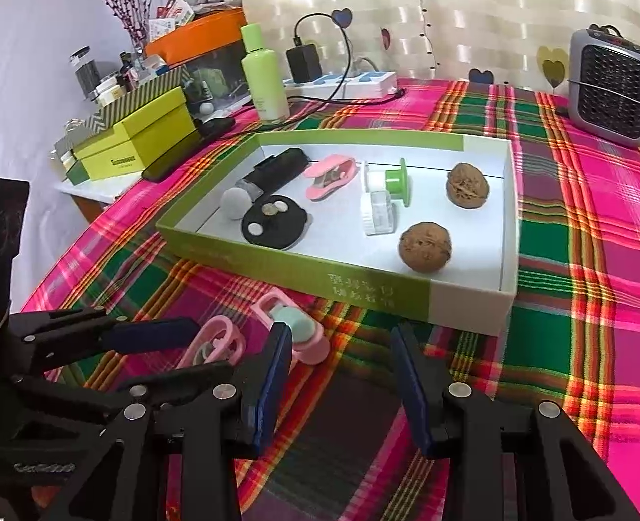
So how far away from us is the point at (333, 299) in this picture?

0.171 m

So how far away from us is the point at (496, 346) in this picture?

0.128 m

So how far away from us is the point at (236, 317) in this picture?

0.183 m

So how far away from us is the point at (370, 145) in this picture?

0.248 m

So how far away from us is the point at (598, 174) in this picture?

0.190 m

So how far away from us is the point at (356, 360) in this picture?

0.145 m

